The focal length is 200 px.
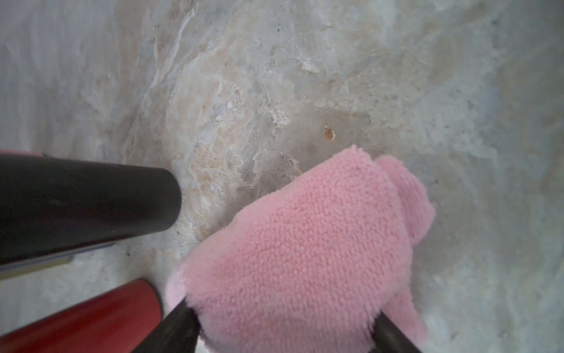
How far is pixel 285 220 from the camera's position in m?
0.083

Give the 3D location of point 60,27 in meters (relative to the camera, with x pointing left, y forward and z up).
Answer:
(0.334, 0.312, 0.236)

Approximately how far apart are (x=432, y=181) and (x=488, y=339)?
0.088 meters

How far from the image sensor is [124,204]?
159mm

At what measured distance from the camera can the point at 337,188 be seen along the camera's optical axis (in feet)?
0.272

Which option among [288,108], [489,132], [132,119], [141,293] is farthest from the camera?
[132,119]

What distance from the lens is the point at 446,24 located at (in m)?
0.121

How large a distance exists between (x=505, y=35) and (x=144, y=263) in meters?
0.347

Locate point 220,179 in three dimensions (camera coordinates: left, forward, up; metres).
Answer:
(0.051, 0.190, 0.006)

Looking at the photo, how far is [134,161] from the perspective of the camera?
0.240 metres

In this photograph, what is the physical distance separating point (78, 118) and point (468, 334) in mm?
474

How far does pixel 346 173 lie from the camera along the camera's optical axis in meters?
0.084

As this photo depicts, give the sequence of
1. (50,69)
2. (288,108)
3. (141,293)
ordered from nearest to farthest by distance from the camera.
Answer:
(288,108) < (141,293) < (50,69)

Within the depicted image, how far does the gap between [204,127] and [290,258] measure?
0.163 meters

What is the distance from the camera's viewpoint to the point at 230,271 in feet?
0.258

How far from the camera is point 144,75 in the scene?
0.233 m

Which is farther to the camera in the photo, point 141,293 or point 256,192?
point 141,293

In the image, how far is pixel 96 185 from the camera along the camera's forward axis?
5.80 inches

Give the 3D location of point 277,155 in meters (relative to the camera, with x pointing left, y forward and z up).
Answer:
(-0.003, 0.166, 0.024)

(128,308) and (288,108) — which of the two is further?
(128,308)

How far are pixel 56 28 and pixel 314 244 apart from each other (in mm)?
506

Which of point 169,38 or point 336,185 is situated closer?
point 336,185

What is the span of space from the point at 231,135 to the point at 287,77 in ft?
0.222
